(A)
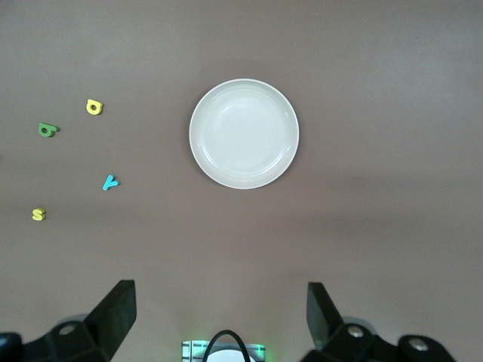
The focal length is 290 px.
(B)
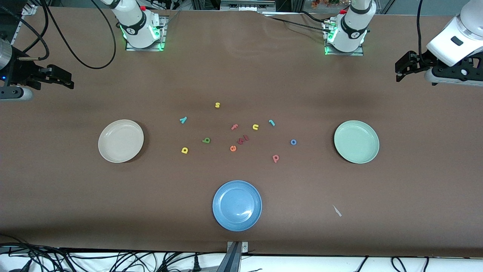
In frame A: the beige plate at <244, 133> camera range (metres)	0.545
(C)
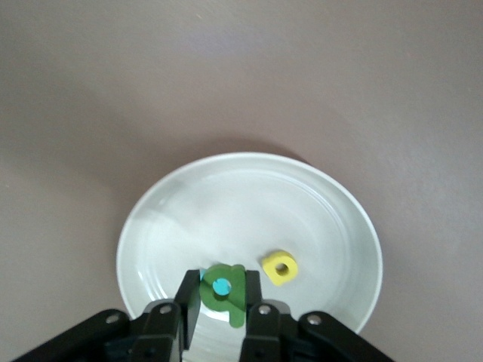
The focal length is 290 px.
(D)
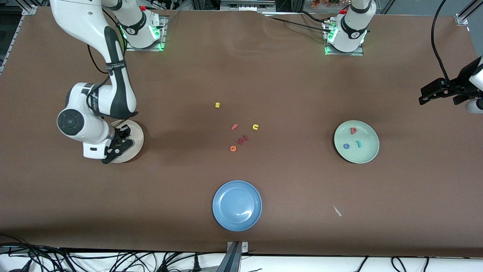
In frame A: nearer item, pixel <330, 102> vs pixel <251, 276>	pixel <330, 102>
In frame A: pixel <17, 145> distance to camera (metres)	0.559
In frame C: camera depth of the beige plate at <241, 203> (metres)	0.221
